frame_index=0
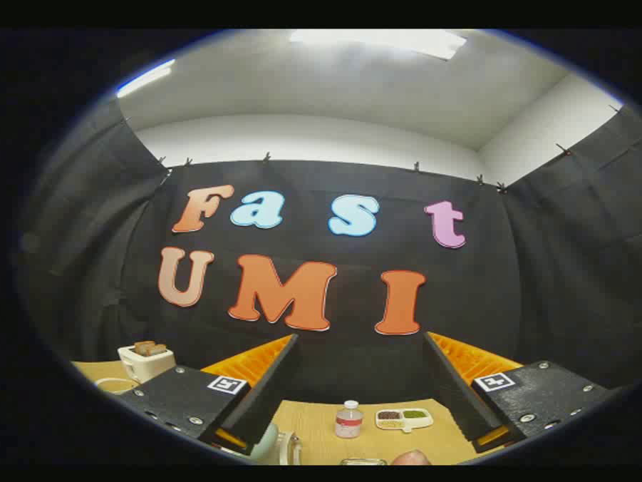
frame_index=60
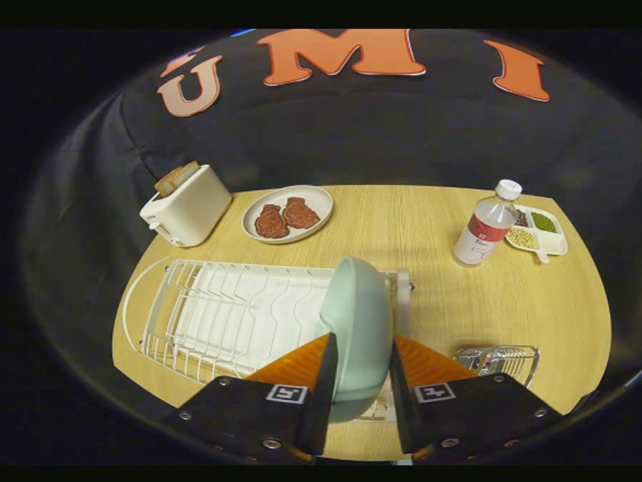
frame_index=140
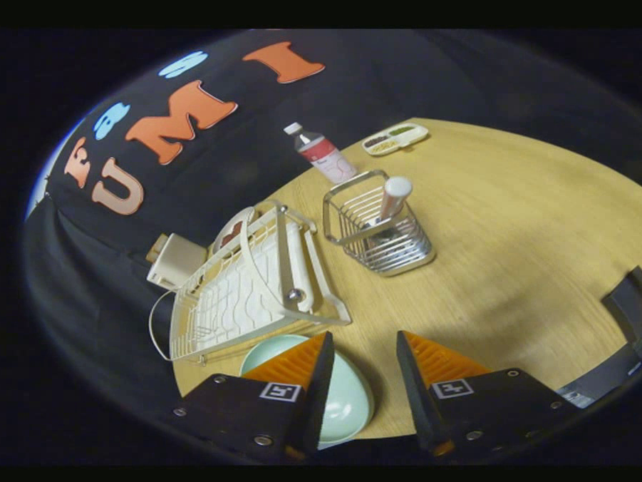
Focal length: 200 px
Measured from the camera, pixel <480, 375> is five centimetres away.
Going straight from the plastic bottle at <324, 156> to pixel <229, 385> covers thirty-eight centimetres.
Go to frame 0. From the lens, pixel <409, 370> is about forty-six centimetres away.
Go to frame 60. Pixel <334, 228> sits thirty-four centimetres from the camera.
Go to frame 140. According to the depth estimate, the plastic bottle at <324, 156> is thirty-seven centimetres from the camera.
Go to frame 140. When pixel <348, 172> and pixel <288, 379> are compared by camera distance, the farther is pixel <348, 172>.
